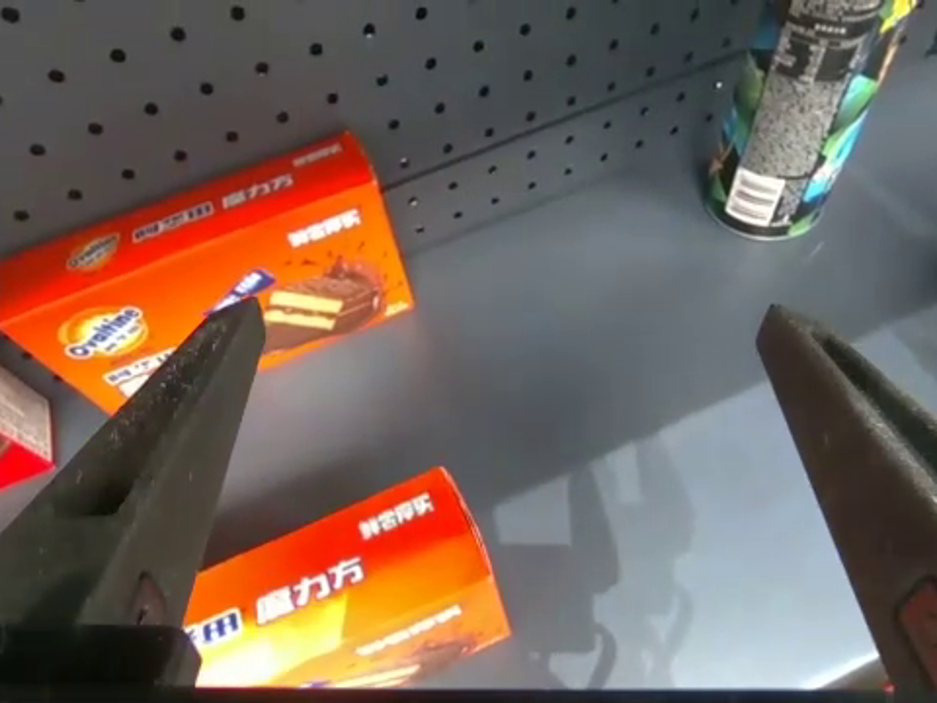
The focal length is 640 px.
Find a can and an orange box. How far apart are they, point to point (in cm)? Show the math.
Can: at (818, 57), depth ≈ 27.4 cm
Orange box: at (276, 235), depth ≈ 29.0 cm
Difference across the image ≈ 24.8 cm
Depth difference = 29.0 - 27.4 = 1.6 cm
Distance = √(difference across the image² + depth difference²) = √(24.8² + 1.6²) = 24.9 cm
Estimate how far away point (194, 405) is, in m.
0.09
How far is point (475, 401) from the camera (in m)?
0.33
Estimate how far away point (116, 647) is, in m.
0.07
